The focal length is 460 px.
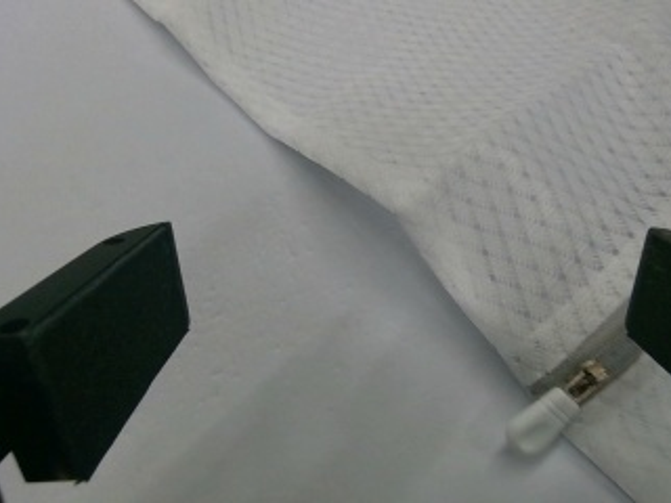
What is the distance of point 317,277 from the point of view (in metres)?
0.150

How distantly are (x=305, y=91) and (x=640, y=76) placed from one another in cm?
13.8

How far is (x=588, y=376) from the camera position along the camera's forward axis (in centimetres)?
12.4

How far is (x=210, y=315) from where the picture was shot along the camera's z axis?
0.481 ft

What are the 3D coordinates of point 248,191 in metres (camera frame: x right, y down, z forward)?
(-0.031, -0.022, 0.169)

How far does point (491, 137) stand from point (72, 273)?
5.58 inches

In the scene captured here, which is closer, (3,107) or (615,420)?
(615,420)

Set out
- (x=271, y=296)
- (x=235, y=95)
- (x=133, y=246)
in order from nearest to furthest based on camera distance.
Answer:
(x=133, y=246)
(x=271, y=296)
(x=235, y=95)

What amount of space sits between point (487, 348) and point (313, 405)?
5.4 cm

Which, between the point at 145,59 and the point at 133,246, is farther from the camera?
the point at 145,59

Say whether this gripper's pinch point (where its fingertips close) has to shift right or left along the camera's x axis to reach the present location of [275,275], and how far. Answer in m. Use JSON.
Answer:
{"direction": "left", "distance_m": 0.039}

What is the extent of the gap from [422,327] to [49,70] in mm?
200

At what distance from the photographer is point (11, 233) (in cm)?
16.9

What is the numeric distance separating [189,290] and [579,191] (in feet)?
0.448

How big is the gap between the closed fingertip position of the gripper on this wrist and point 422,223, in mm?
44

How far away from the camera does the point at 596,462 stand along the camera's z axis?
11.5 centimetres

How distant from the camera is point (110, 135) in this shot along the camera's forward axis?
0.621ft

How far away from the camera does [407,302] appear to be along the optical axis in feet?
0.468

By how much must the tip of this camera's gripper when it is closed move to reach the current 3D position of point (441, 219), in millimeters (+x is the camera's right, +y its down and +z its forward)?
(16, -13, 41)

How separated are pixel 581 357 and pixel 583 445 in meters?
0.024

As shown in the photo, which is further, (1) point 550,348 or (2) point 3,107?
(2) point 3,107

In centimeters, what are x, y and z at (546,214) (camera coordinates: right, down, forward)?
(7.2, -1.2, 14.9)

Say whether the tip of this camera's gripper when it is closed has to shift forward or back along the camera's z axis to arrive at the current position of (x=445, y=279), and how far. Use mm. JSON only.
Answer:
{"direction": "forward", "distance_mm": 33}

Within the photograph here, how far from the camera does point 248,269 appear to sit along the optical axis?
0.154 m

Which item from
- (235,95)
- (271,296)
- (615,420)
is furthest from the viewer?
(235,95)

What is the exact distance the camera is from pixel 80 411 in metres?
0.067

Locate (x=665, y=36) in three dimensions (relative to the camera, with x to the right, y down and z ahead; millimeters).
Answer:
(142, -93, 183)
